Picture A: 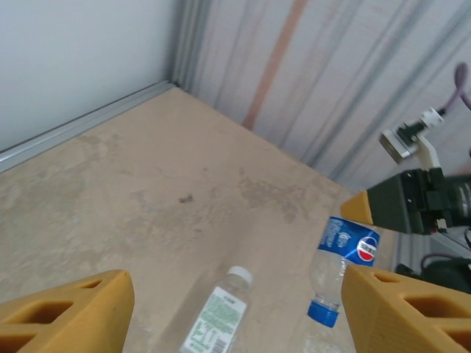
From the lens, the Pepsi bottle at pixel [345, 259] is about 30.9 centimeters away.
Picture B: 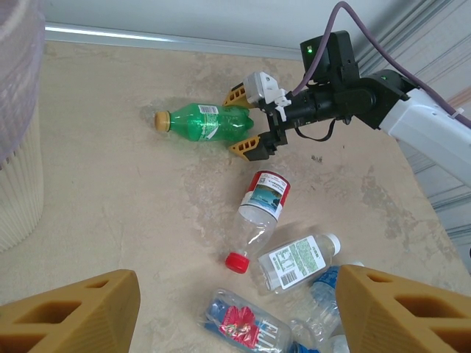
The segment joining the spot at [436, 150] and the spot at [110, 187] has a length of 43.3 centimeters.
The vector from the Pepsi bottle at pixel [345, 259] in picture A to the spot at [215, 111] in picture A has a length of 60.0 centimeters.
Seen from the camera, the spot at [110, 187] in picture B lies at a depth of 39.9 centimeters.
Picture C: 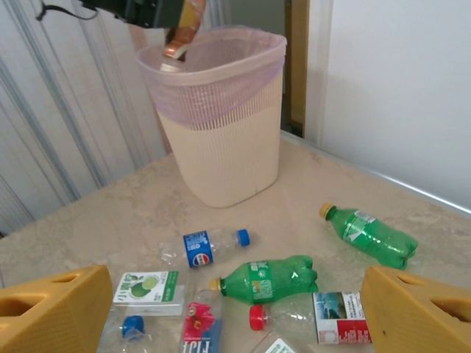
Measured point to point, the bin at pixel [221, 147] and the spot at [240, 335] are 30.3 centimeters apart.
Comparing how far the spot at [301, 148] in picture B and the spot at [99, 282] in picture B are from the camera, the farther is the spot at [301, 148] in picture B.
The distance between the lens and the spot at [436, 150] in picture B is 36.0 centimeters.
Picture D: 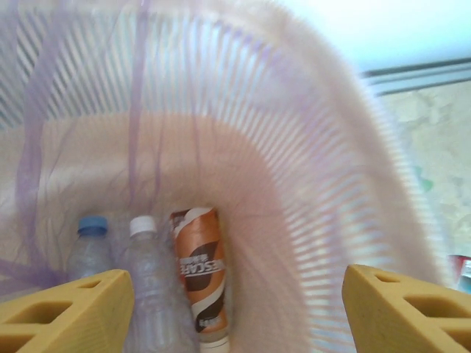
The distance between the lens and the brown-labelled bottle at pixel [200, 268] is 31.5 centimeters.
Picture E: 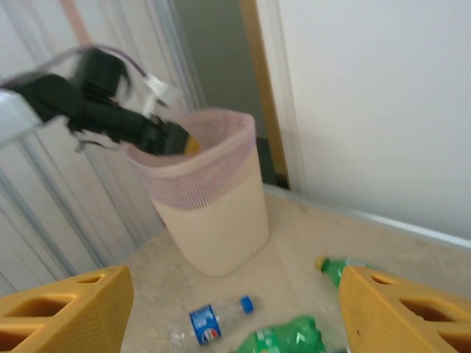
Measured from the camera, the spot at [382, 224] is 66.2 centimeters away.
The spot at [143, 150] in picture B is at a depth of 44.3 centimeters.
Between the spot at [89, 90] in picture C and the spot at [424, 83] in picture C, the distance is 73.5 centimeters.
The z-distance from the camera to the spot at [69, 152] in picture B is 39.3 centimeters.
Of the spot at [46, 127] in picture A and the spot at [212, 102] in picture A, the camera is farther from the spot at [212, 102] in picture A.
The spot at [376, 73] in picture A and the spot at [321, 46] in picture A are 14.0 centimeters apart.
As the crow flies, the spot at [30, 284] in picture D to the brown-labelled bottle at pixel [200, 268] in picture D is 16.3 centimeters.
